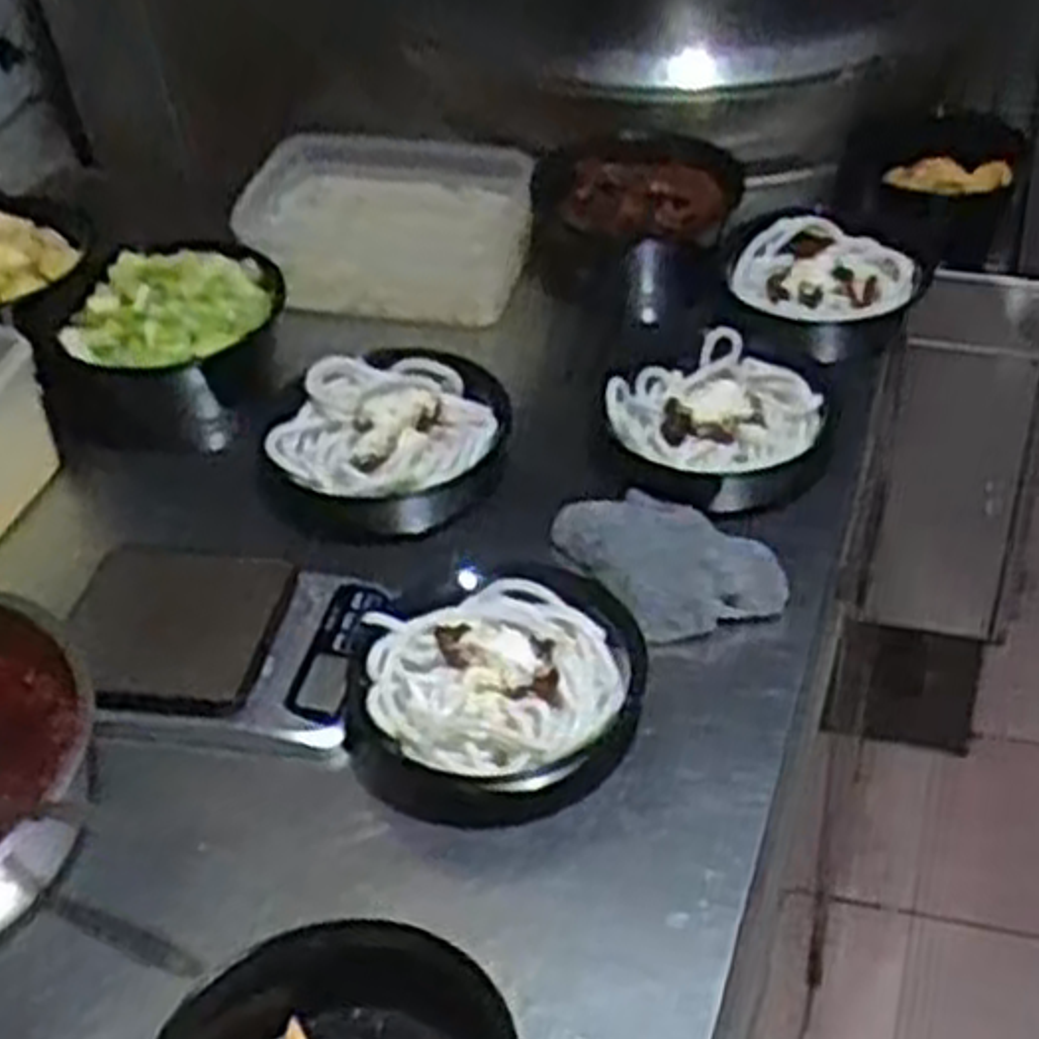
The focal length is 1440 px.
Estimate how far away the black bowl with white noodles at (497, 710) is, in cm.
85.1
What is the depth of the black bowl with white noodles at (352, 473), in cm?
101.9
